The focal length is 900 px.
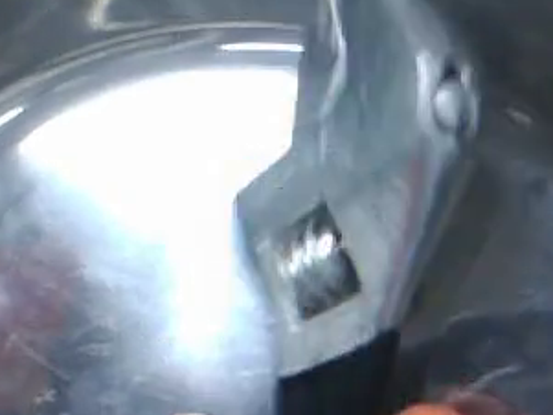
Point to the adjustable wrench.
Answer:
(359, 168)

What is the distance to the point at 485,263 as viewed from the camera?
137mm

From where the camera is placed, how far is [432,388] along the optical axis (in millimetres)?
136

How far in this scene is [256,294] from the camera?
0.478 ft

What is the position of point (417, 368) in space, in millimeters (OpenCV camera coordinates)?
(22, 25, 137)

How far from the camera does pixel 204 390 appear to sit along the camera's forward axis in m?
0.147

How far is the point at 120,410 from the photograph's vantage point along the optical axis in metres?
0.152

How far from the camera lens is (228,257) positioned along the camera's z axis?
149 millimetres

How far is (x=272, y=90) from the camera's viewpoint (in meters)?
0.149

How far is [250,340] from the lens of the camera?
5.72 inches
